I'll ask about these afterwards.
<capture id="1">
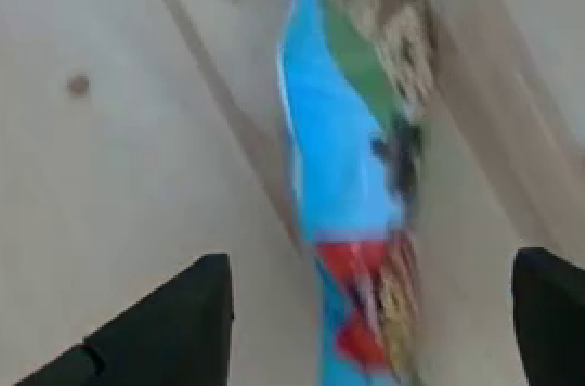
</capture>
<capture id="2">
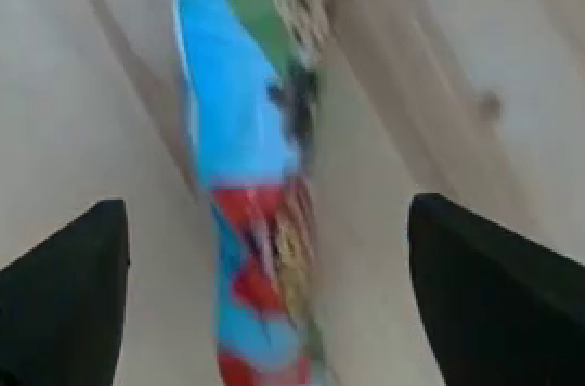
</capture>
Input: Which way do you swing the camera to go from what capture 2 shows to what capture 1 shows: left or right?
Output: left
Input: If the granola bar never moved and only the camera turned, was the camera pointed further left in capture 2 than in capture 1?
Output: no
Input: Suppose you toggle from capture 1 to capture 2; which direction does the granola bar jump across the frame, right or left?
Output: left
